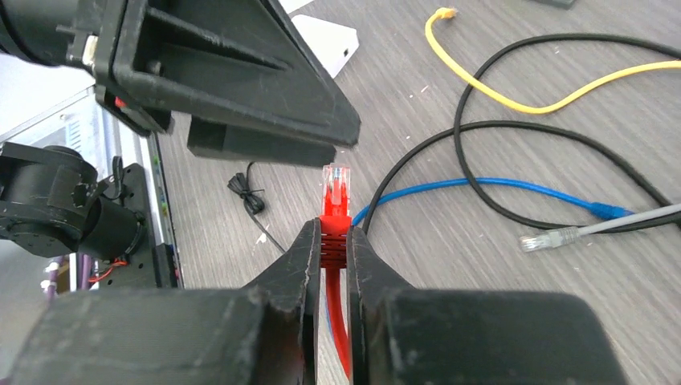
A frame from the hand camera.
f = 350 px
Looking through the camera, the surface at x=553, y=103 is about 13.8 inches away.
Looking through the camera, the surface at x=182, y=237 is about 15.7 inches away.
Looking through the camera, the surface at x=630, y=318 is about 10.2 inches away.
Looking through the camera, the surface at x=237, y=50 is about 4.8 inches away.
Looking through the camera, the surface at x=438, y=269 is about 12.2 inches away.
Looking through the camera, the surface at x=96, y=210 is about 13.7 inches away.
